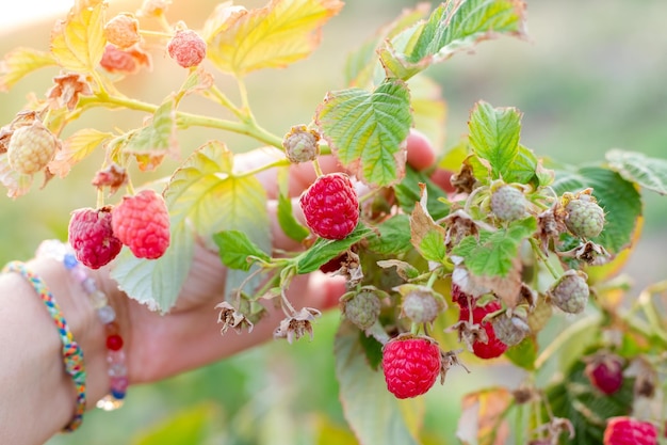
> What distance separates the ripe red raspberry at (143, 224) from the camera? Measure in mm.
362
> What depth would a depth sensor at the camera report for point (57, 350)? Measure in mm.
518
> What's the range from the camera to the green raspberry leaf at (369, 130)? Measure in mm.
387
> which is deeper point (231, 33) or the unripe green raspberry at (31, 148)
point (231, 33)
